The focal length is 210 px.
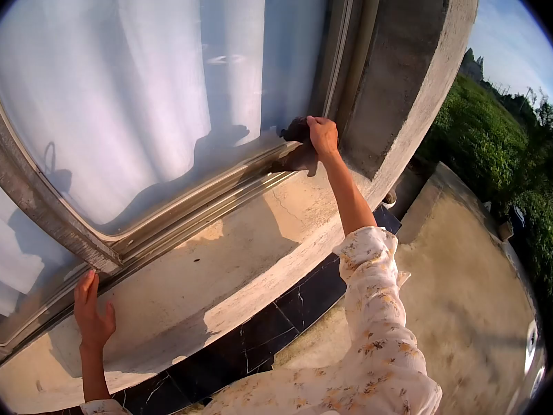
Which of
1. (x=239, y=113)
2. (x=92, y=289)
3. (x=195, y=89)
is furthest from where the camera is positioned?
(x=239, y=113)

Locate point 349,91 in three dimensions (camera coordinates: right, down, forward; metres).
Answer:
(0.199, -0.309, 0.486)

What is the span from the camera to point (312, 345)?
3.911 ft

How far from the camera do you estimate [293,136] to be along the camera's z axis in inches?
17.67

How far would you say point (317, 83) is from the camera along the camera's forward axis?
0.568 metres

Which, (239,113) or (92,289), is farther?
(239,113)

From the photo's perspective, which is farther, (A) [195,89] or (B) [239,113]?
(B) [239,113]

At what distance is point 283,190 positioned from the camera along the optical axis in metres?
0.534

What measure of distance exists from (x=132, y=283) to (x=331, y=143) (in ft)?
1.664

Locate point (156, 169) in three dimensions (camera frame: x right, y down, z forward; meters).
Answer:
(-0.291, -0.094, 0.455)

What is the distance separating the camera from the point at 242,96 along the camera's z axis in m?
0.487

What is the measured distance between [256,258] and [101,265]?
32.7 centimetres

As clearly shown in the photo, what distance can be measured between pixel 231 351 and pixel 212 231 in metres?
0.938

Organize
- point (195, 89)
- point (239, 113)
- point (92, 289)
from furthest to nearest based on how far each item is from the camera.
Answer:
point (239, 113) → point (195, 89) → point (92, 289)

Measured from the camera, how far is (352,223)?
36.5 cm

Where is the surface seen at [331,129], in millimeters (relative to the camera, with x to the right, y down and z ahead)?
(111, -157, 402)

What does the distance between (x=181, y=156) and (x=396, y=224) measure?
172.4 centimetres

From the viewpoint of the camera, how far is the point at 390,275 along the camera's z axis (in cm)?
29.7

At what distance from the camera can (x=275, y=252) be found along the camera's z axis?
1.507 feet

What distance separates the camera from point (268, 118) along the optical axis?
2.118ft

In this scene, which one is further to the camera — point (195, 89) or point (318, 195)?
point (318, 195)

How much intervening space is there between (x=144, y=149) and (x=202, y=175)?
0.256 meters

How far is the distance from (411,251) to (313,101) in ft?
5.300
